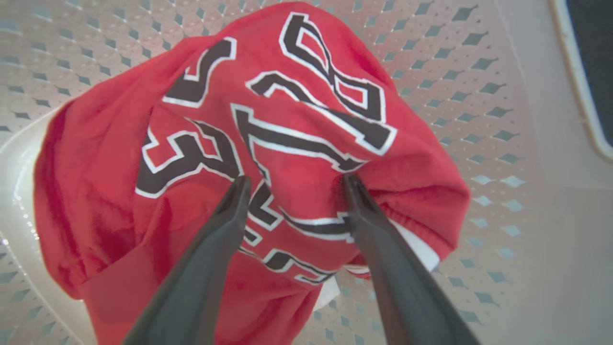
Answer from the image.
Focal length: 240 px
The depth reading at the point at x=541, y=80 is 92 millimetres.
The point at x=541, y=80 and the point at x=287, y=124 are 107 millimetres apart.
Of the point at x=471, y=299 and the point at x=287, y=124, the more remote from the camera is the point at x=471, y=299.
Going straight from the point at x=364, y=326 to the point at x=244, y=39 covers 168 millimetres.
